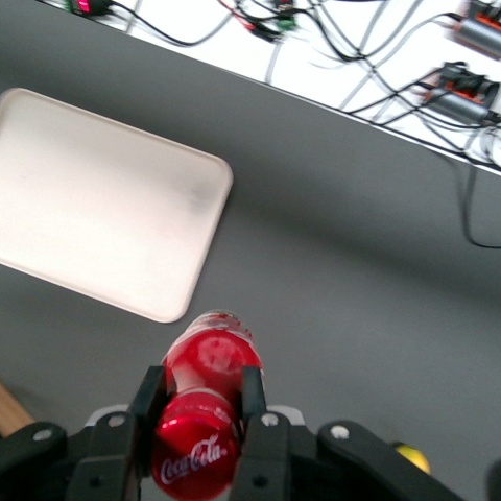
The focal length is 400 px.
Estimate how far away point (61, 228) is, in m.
0.623
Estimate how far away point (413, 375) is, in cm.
61.5
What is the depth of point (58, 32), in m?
0.626
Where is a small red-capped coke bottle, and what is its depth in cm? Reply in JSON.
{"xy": [195, 437], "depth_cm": 11.2}
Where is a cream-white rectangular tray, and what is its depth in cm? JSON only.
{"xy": [82, 200], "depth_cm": 62.3}
